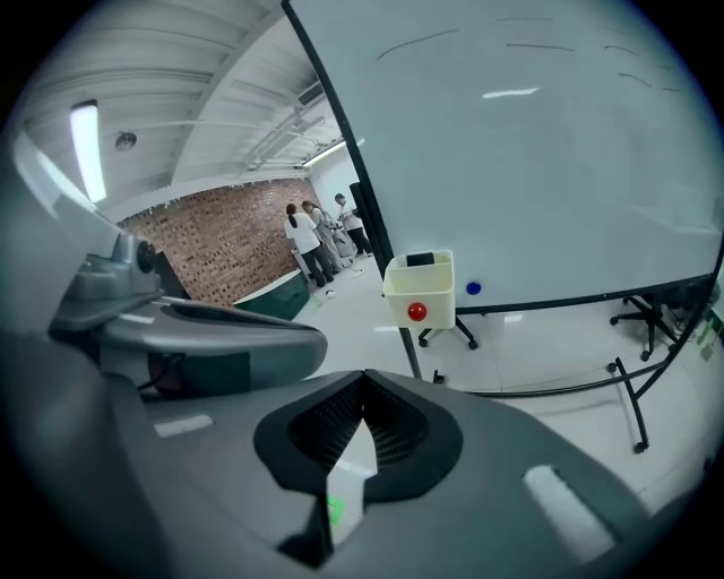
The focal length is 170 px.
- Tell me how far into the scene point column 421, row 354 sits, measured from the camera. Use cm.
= 128.2
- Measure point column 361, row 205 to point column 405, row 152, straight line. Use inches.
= 4.8
